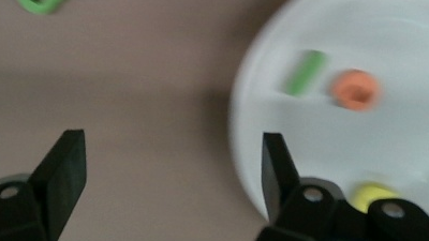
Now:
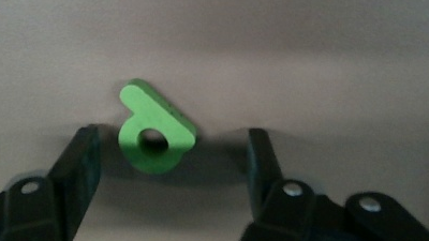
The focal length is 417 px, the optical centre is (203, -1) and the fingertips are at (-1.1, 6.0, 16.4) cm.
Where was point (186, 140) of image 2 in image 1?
out of view
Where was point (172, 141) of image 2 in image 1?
out of view
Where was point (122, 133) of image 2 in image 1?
out of view
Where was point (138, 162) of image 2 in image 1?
[25, 3]
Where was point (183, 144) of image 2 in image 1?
out of view
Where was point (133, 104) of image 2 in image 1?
out of view
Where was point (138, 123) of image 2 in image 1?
out of view
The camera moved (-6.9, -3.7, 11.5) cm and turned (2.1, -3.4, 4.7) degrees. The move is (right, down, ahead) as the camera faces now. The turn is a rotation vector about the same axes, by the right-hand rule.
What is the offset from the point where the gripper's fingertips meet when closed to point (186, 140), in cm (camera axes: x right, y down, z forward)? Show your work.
Match in image 1: out of view, so can't triangulate
Depth ≈ 14.6 cm
Right of the camera = (x − centre x) × depth / focal length = (186 − 203) × 14.6 / 417 = -0.6 cm
Down from the camera = (y − centre y) × depth / focal length = (140 − (-1)) × 14.6 / 417 = 4.9 cm
From the fingertips = (right, down, depth) − fingertips = (-0.6, 4.9, 14.6) − (-1.1, 6.0, 16.4) = (0.5, -1.1, -1.8) cm
If I closed now, would that point be between the fingertips? maybe
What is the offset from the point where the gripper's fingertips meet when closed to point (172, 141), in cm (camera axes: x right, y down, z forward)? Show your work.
Match in image 1: out of view, so can't triangulate
Depth ≈ 14.6 cm
Right of the camera = (x − centre x) × depth / focal length = (172 − 203) × 14.6 / 417 = -1.1 cm
Down from the camera = (y − centre y) × depth / focal length = (141 − (-1)) × 14.6 / 417 = 5.0 cm
From the fingertips = (right, down, depth) − fingertips = (-1.1, 5.0, 14.6) − (-1.1, 6.0, 16.4) = (0.0, -1.0, -1.8) cm
If I closed now, would that point be between the fingertips? maybe
